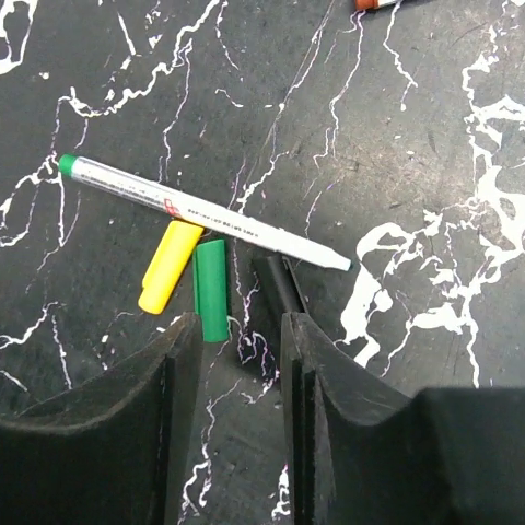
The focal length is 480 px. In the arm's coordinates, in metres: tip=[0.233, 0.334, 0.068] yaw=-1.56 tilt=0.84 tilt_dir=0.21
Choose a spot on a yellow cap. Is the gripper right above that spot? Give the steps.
Yellow cap: at (183, 234)
Where the gripper would land: (266, 302)
Offset right in the picture ~ -0.034 m
Offset up in the picture ~ 0.027 m
Picture right, in the arm's axes = (cos(yaw), sin(yaw)) = (cos(-1.56), sin(-1.56)) = (0.011, -1.000)
Picture up, in the arm's axes = (-sin(yaw), cos(yaw)) = (1.000, 0.011)
Move = offset right * picture right + offset up * picture up = -0.034 * (0.011, -1.000) + 0.027 * (1.000, 0.011) = (0.027, 0.034) m
New position = tip + move = (0.233, 0.334) + (0.027, 0.034) = (0.260, 0.368) m
Distance to move = sqrt(0.027**2 + 0.034**2) = 0.043 m
Lined up (within 0.02 m)? 0.043 >= 0.02, so no
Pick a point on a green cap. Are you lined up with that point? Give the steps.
Green cap: at (209, 259)
Where the gripper would land: (266, 302)
Offset right in the picture ~ -0.023 m
Offset up in the picture ~ 0.017 m
Picture right, in the arm's axes = (cos(yaw), sin(yaw)) = (cos(-1.56), sin(-1.56)) = (0.011, -1.000)
Picture up, in the arm's axes = (-sin(yaw), cos(yaw)) = (1.000, 0.011)
Move = offset right * picture right + offset up * picture up = -0.023 * (0.011, -1.000) + 0.017 * (1.000, 0.011) = (0.017, 0.023) m
New position = tip + move = (0.233, 0.334) + (0.017, 0.023) = (0.250, 0.357) m
Distance to move = sqrt(0.017**2 + 0.023**2) = 0.029 m
Lined up (within 0.02 m)? 0.029 >= 0.02, so no
